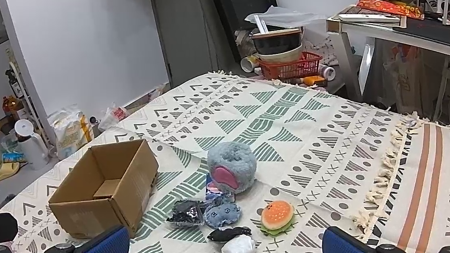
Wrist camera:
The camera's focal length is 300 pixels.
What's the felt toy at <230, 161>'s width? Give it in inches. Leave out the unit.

3.3

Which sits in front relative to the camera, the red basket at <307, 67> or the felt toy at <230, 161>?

felt toy

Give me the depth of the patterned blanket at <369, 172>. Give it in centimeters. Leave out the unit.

55.7

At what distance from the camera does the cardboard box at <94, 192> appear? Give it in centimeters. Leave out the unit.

63.8

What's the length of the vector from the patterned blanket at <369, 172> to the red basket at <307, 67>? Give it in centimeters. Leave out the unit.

49.8

